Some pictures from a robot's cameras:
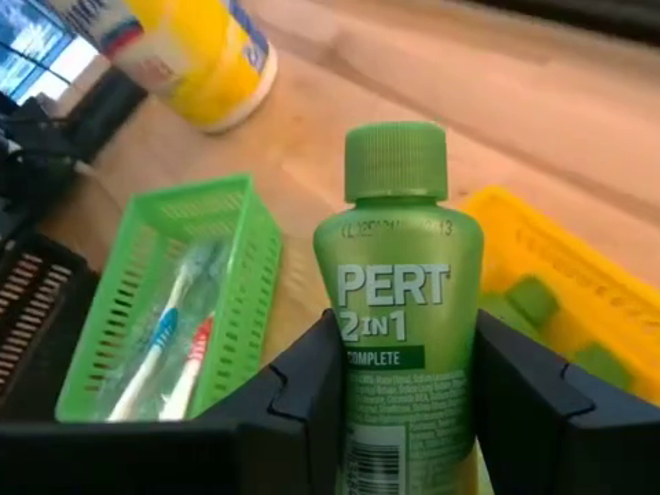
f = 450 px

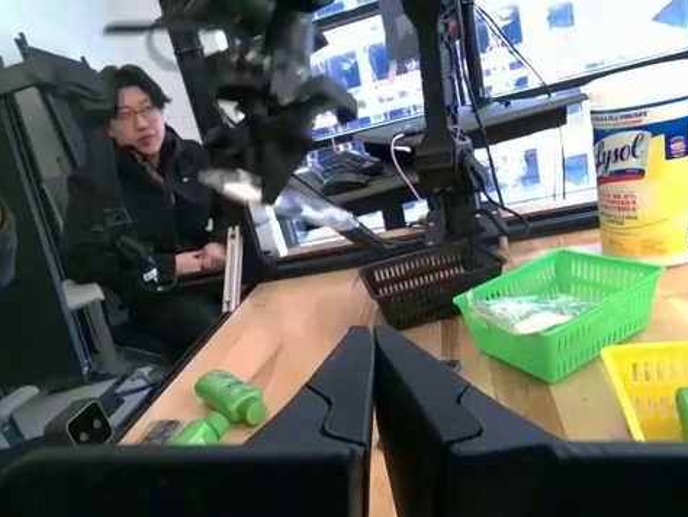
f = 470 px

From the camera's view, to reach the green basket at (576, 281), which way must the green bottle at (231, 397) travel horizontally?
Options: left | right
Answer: right
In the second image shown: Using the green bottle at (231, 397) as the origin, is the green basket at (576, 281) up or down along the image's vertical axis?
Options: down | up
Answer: up
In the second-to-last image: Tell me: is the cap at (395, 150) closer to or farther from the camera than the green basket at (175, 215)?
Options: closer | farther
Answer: closer
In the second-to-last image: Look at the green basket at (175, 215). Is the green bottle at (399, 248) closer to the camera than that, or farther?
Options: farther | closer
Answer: closer
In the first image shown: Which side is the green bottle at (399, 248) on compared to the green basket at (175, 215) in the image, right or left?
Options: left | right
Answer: right
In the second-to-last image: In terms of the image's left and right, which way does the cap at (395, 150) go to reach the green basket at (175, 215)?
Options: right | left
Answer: left
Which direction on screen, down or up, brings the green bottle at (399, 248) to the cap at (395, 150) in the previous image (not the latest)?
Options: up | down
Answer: up
